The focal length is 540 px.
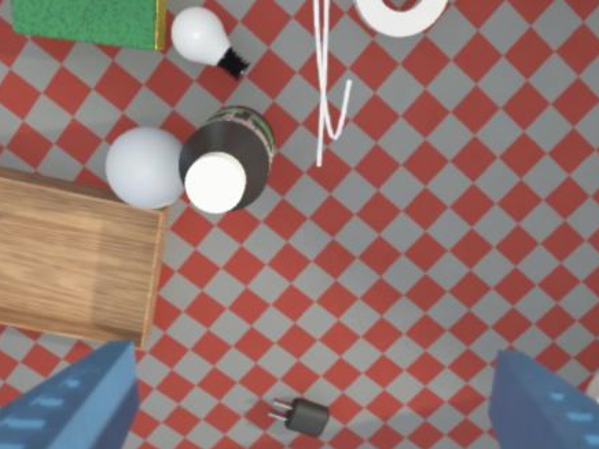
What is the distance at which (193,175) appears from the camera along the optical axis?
0.28m

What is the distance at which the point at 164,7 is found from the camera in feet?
1.18

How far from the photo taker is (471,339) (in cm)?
45.3

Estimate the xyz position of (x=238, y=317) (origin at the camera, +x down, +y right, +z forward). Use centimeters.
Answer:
(7.8, -5.1, 44.5)

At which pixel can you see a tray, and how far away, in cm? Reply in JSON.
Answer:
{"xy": [26, 249], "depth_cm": 42.1}

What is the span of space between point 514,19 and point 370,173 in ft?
0.47

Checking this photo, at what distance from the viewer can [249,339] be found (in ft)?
1.48

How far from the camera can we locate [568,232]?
0.42 metres

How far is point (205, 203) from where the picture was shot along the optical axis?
0.28m

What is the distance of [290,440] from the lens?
0.49 meters

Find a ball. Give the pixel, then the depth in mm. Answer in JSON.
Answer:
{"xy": [146, 168], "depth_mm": 346}

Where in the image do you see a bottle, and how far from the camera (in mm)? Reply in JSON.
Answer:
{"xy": [227, 159], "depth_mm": 278}

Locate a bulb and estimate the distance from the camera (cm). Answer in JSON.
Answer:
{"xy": [206, 41], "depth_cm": 34.3}

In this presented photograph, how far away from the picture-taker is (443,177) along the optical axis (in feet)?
1.33

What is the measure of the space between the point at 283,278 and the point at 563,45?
0.875 ft

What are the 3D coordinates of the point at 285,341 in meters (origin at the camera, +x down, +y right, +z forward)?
(0.099, -0.012, 0.452)

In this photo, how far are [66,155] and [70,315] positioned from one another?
0.13m
